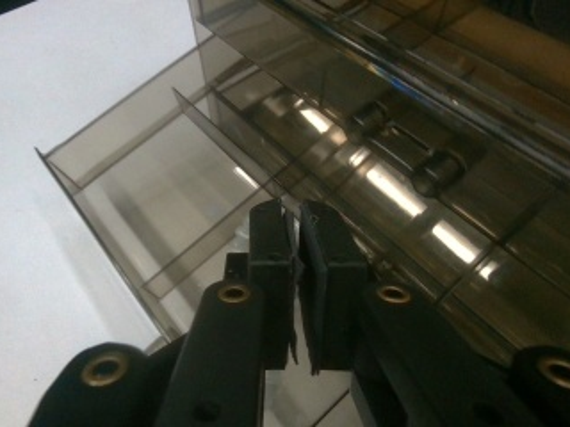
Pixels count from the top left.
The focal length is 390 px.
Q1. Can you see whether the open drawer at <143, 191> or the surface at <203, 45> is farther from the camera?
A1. open drawer at <143, 191>

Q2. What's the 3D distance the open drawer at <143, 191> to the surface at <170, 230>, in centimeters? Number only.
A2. 3.1

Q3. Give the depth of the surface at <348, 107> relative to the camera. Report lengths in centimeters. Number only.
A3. 13.0

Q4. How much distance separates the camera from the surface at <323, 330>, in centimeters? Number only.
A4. 7.8

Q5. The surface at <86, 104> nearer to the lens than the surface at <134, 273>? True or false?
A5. False

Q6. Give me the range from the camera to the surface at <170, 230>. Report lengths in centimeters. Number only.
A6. 19.6

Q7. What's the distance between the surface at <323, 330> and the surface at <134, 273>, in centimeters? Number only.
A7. 13.3

